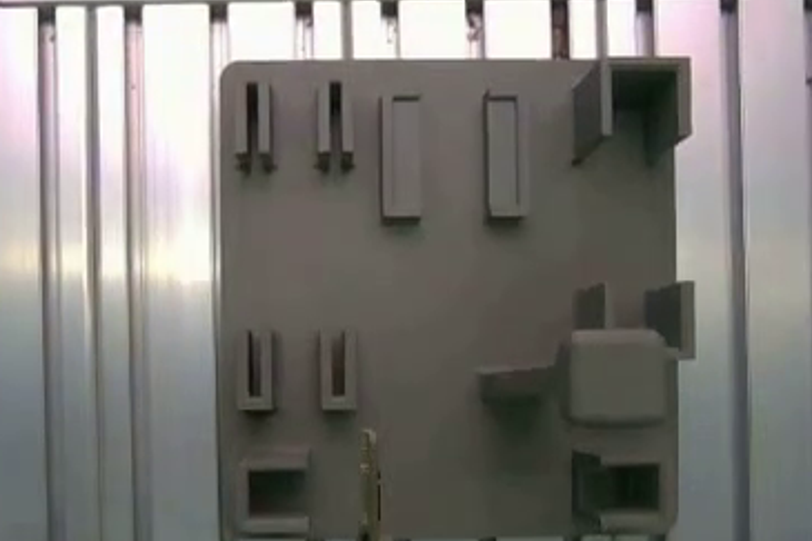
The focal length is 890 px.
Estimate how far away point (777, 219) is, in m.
0.409
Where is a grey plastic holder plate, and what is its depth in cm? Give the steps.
Position in the image: (448, 230)
Opposite edges: (453, 62), (457, 537)
Apparent size = sqrt((457 - 453)**2 + (537 - 62)**2) = 475 px
True size ~ 21.6 cm
Depth = focal length * true size / apparent size = 890 * 21.6 / 475 = 40.5 cm
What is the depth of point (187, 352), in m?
0.406
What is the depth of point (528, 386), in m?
0.323
